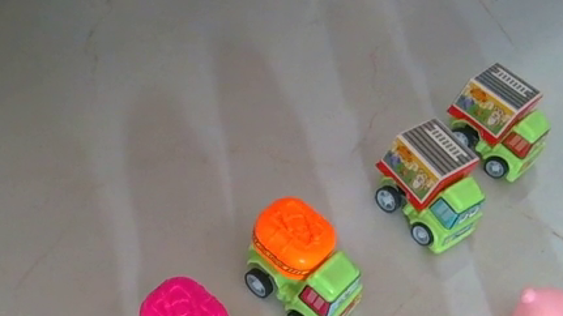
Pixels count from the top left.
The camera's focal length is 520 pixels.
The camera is 0.195 metres above the floor.
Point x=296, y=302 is 0.015 metres above the floor.
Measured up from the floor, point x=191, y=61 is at 0.000 metres.
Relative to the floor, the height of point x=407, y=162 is 0.030 metres.
